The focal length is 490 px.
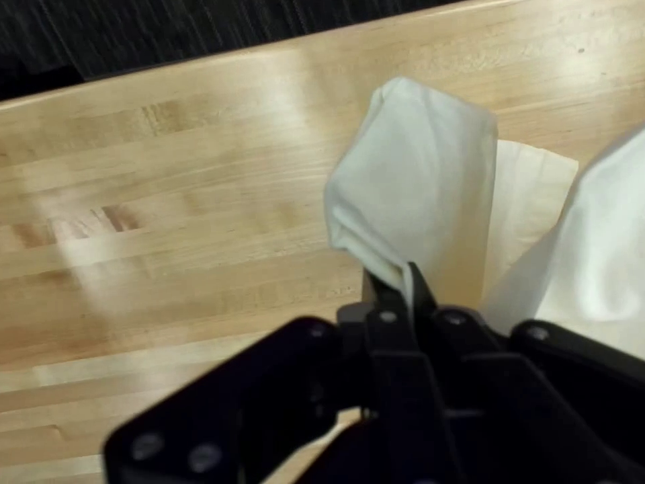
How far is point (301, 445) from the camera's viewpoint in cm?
11.4

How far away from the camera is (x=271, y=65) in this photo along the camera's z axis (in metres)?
0.397

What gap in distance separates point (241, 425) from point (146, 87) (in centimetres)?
37.5

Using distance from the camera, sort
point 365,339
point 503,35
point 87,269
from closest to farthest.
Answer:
point 365,339 → point 503,35 → point 87,269

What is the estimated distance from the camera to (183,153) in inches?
16.74

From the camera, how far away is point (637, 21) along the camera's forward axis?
38.7 centimetres

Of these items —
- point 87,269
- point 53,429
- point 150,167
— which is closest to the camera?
point 150,167

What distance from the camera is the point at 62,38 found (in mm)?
1375

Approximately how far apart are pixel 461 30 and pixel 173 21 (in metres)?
1.181

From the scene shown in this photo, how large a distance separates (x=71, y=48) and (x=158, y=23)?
0.885 ft

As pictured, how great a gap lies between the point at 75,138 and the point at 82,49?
117.0 centimetres

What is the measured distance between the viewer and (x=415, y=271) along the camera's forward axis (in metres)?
0.158

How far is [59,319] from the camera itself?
495 millimetres

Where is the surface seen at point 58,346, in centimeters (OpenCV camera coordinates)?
(-27.6, 11.0, 50.7)

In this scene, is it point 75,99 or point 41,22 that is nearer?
point 75,99

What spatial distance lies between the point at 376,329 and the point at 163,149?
0.353 m

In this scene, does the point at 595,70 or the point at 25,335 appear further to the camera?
the point at 25,335

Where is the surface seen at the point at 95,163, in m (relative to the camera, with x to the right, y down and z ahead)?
(-0.201, -0.070, 0.429)

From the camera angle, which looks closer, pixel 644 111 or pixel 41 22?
pixel 644 111

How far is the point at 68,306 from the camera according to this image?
488 millimetres

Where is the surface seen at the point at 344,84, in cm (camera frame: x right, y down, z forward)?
(1.8, -12.9, 40.3)

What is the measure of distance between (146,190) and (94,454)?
1.102 feet

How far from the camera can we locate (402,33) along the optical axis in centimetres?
38.8
